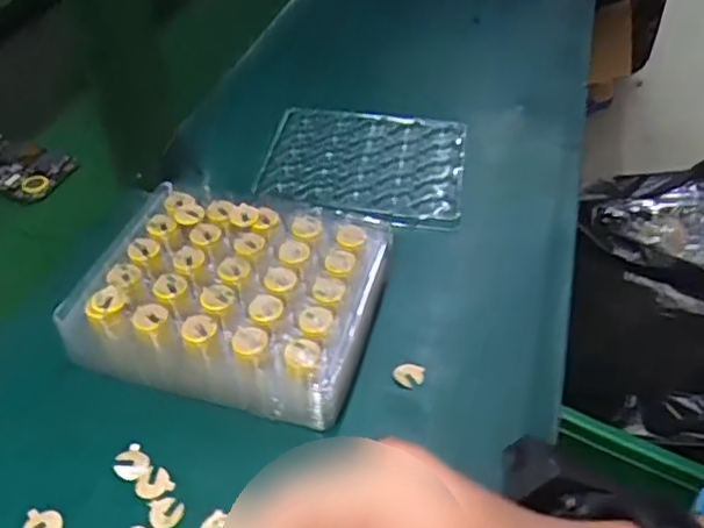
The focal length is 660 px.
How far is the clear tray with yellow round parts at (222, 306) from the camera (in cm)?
44.2
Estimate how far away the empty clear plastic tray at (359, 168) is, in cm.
57.7
